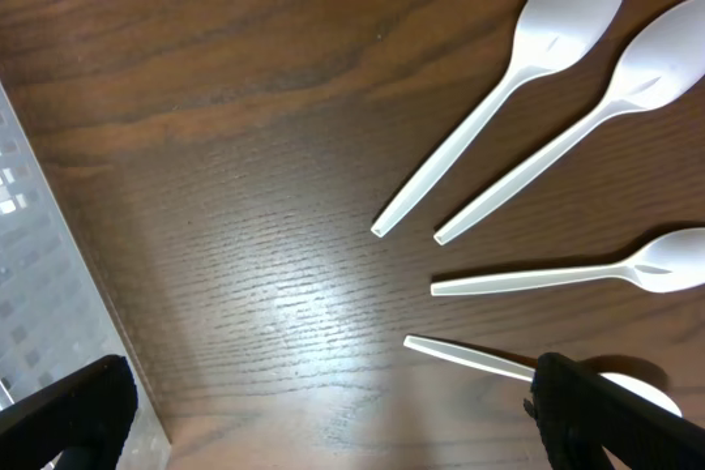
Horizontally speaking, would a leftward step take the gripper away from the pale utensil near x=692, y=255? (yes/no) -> yes
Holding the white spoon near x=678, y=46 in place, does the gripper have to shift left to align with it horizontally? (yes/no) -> no
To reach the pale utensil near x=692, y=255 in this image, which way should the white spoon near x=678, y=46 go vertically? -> down
